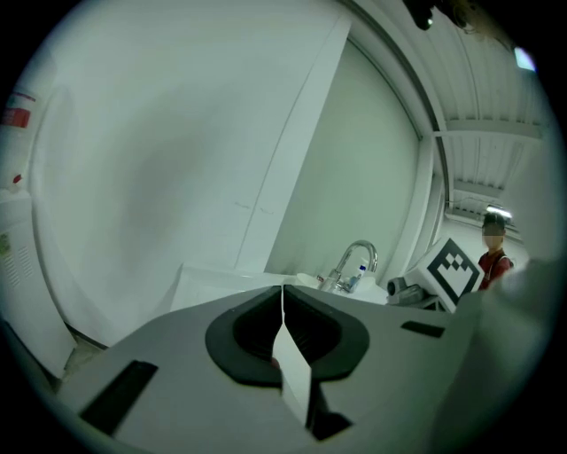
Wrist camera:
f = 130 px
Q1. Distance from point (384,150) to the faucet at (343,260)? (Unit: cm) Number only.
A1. 90.8

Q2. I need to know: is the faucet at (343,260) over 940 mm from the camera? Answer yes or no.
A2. No.

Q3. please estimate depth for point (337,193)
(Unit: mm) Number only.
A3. 653

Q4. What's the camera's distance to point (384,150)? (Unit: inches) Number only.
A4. 30.1

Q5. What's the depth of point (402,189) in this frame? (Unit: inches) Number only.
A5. 39.6

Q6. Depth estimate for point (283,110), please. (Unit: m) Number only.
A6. 0.320

